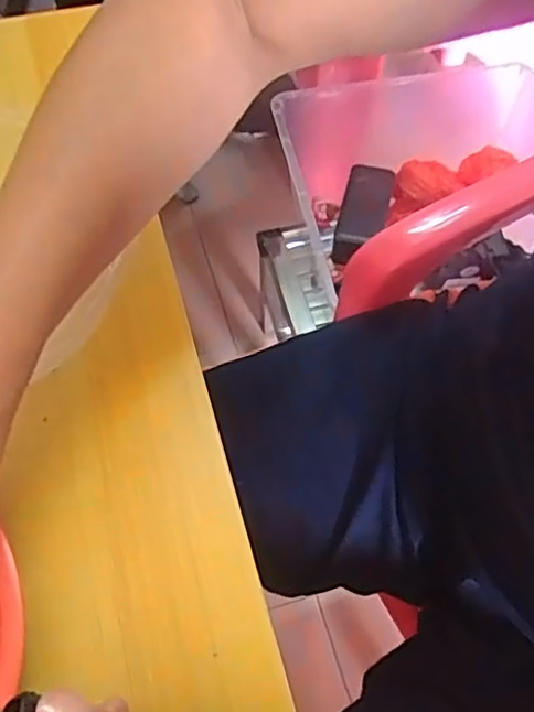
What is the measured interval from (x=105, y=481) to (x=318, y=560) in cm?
19.7

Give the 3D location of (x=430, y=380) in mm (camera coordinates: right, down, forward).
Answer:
(109, 18, 451)

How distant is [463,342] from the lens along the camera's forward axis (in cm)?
44.6

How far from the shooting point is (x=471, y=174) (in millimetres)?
766

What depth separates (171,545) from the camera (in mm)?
323

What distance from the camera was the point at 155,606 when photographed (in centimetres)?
30.4

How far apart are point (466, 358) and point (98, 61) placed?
27.5cm

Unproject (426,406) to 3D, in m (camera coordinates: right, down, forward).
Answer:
(0.106, 0.035, 0.448)

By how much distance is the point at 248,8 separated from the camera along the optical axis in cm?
29.4

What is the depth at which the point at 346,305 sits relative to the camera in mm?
507

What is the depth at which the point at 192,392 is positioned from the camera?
0.373 metres

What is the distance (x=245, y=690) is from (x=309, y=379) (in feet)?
0.816

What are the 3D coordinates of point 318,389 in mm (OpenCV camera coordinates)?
(37, 26, 489)

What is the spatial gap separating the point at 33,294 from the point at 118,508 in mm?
117

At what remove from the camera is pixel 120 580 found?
0.309m

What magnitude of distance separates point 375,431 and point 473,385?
75 mm

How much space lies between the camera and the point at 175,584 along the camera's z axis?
0.312 metres
